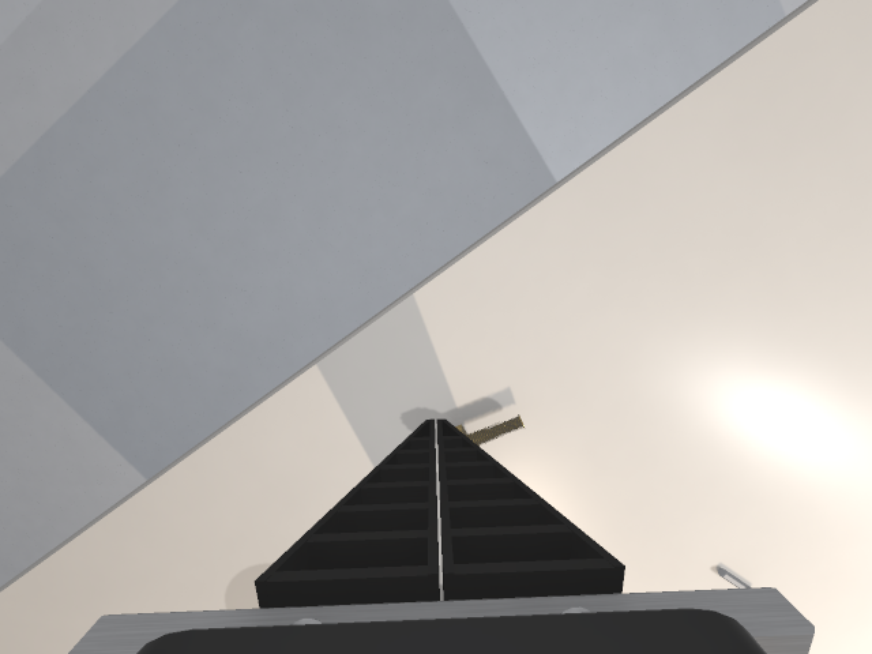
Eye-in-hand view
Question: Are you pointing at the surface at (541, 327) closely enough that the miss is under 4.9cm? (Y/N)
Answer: N

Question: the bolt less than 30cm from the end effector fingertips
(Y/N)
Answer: Y

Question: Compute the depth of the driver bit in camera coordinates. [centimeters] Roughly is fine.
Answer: approx. 25cm

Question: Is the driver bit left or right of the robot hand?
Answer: right

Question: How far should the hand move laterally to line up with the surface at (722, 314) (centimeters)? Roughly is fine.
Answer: 19cm to the right

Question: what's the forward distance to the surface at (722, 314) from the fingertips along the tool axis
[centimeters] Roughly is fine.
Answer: approx. 11cm

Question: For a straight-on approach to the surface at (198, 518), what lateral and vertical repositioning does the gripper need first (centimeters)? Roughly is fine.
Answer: 18cm to the left; 14cm down

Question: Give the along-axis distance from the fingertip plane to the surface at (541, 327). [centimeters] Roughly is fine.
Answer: approx. 11cm

